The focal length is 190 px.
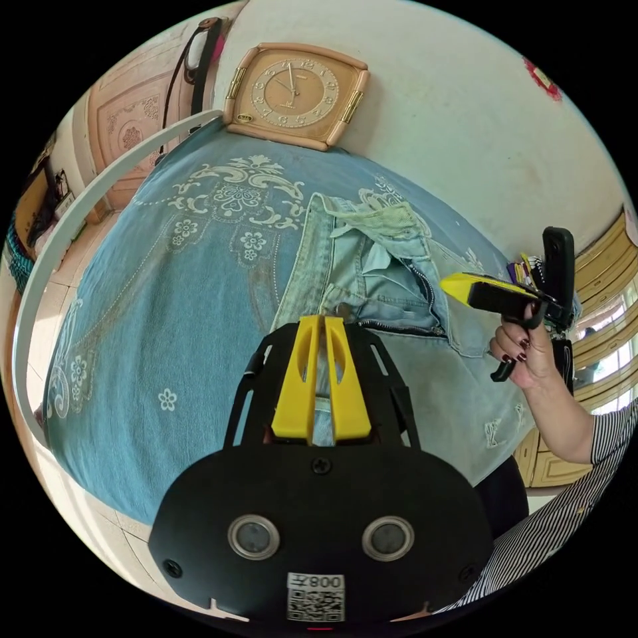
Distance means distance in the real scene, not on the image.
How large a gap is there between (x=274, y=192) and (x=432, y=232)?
1.341ft

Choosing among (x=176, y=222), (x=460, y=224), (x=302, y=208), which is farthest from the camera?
(x=460, y=224)

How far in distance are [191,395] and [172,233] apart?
0.214m

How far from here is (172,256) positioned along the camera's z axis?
0.184 meters

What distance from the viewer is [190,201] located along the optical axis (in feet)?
0.713

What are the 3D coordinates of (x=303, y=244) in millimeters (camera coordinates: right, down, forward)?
(-24, -114, 252)

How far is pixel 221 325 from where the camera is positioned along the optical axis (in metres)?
0.181

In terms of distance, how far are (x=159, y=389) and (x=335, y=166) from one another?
57.2cm

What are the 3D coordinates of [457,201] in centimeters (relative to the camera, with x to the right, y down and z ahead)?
(58.6, -52.5, 56.3)

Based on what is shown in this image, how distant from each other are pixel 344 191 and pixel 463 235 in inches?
19.81

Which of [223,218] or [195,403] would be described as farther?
[223,218]

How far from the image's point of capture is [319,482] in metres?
0.042

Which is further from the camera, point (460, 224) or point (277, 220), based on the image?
point (460, 224)

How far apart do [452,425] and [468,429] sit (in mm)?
55

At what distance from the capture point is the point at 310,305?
21.3 cm

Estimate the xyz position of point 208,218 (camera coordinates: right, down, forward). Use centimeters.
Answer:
(-16.5, -15.4, 22.0)

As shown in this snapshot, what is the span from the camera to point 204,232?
0.692 feet

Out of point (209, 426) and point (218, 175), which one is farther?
point (218, 175)

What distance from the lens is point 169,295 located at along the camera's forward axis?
17.0 centimetres

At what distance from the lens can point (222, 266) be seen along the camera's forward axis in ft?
0.672

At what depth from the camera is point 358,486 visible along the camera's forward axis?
4.1 centimetres

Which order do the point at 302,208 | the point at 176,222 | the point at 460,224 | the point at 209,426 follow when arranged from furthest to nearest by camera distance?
the point at 460,224 > the point at 302,208 > the point at 176,222 > the point at 209,426
